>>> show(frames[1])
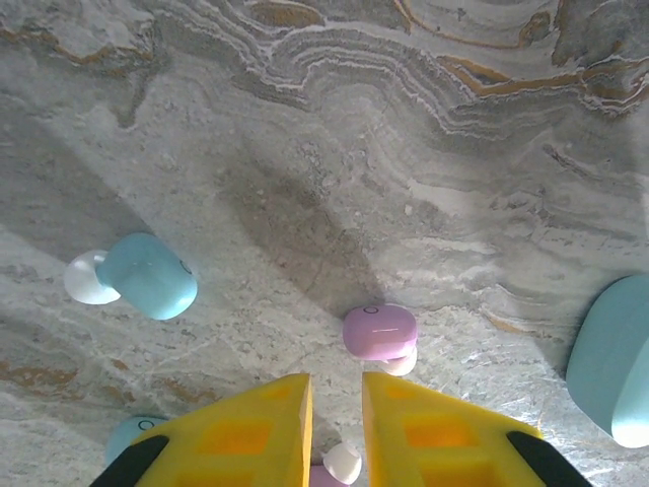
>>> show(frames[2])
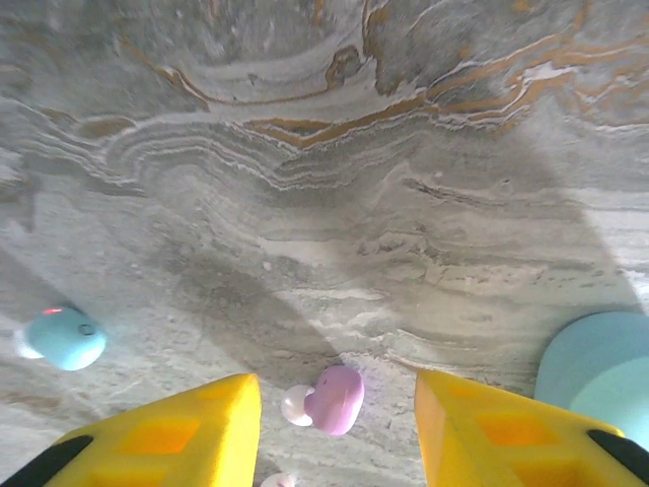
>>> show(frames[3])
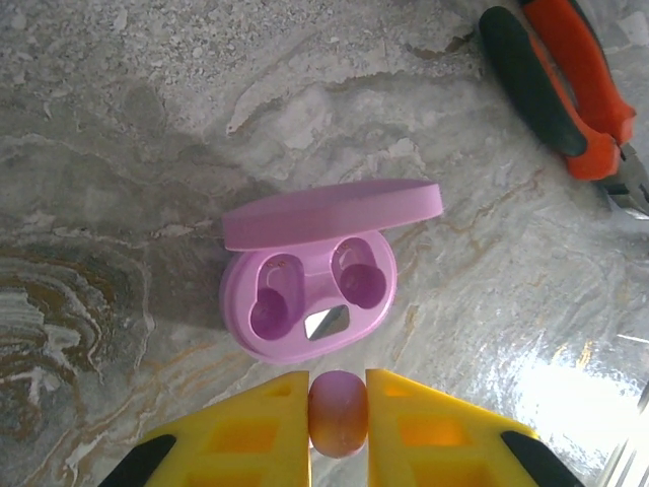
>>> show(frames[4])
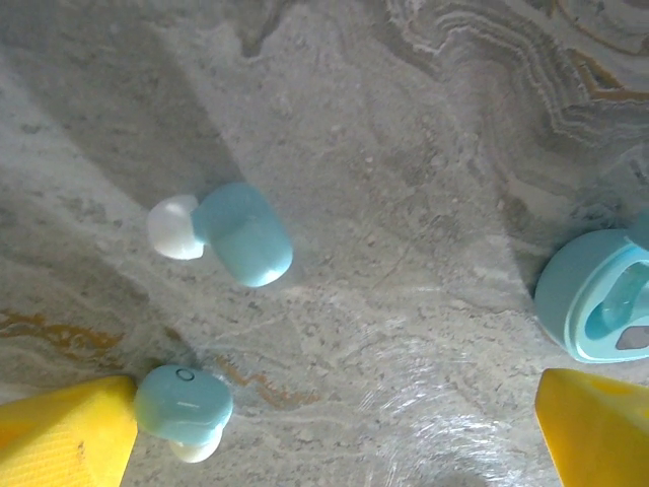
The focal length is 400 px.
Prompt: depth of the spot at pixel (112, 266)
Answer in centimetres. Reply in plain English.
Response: Approximately 8.1 centimetres.

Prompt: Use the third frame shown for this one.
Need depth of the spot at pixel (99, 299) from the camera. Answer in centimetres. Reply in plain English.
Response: Estimated at 10.9 centimetres.

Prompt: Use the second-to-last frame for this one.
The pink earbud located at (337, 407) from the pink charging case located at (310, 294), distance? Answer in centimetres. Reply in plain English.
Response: About 4.3 centimetres.

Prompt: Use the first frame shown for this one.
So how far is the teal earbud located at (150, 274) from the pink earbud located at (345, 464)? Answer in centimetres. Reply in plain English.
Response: About 9.5 centimetres, straight-line.

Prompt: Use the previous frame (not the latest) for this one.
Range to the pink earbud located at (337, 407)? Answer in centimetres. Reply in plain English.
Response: 8.2 centimetres, roughly.

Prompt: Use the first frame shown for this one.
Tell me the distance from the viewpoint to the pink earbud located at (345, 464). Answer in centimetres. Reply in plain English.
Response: The pink earbud located at (345, 464) sits about 13.4 centimetres away.

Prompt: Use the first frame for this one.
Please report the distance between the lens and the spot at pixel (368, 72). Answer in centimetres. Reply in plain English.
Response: About 9.6 centimetres from the camera.

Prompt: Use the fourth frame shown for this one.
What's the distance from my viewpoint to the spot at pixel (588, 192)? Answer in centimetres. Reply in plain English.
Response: Close to 11.4 centimetres.

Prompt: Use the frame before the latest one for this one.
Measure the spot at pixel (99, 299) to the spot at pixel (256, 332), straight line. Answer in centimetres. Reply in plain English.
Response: Around 4.4 centimetres, point to point.

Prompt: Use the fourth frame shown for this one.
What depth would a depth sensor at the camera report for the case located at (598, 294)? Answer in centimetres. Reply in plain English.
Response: Estimated at 10.4 centimetres.

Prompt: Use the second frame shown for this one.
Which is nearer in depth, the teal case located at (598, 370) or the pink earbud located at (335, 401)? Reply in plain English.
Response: That's the teal case.

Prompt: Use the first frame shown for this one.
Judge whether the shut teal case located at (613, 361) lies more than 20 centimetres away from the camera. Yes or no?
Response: no

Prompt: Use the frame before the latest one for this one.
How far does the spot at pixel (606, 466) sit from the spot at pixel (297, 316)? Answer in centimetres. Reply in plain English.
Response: About 26.1 centimetres apart.

